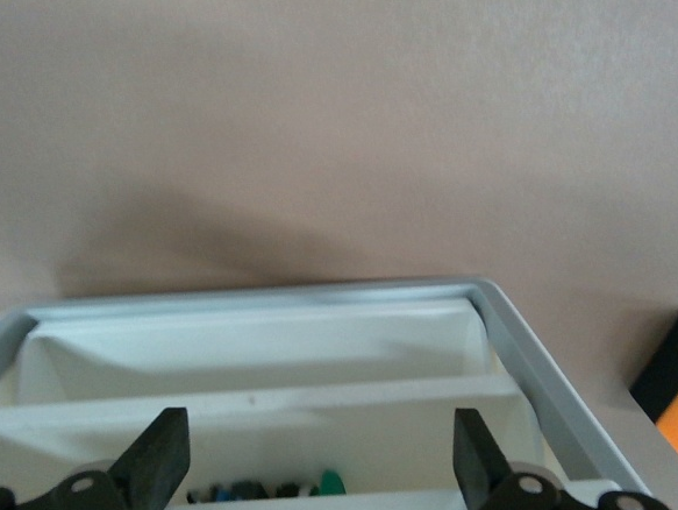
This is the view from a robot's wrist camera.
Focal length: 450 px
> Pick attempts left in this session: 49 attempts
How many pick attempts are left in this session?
There are 49 pick attempts left in this session.
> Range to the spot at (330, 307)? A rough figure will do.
It's 0.26 m away.
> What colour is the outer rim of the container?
The outer rim of the container is grey.
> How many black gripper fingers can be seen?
Two fingers
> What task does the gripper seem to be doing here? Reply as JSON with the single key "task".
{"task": "reaching into a divided container, perhaps to pick up or put down small items"}
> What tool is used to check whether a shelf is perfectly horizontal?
A spirit level
